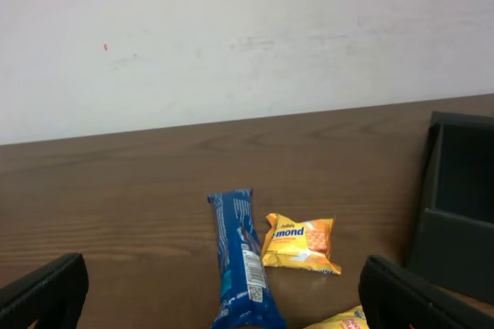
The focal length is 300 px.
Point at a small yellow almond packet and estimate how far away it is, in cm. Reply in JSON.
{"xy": [296, 245], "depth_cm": 27.7}
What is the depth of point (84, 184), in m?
0.462
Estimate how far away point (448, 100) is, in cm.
58.2
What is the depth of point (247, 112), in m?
0.611
